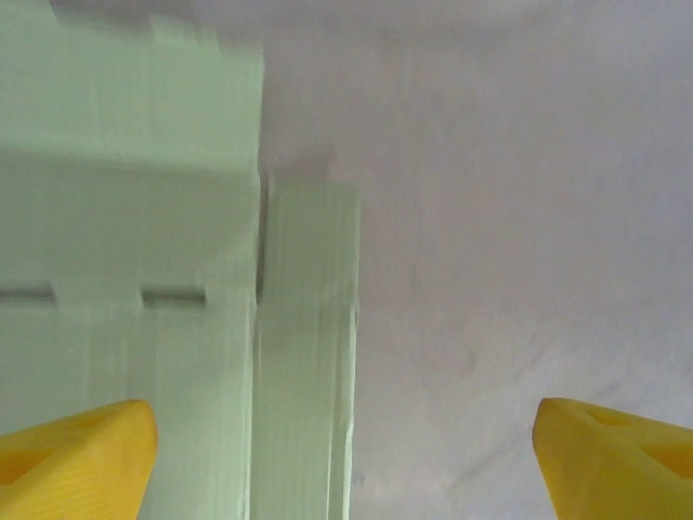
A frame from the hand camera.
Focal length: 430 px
how far sideways is the card near 130,271 from the tool tip
Give it in inches.
2.8 to the left
How far should the end effector advance along its axis to be level with the card near 130,271, in inches?
2.3
up or down, gripper frame, gripper line to the card near 130,271, how far
Give it in inches.
0.3 up
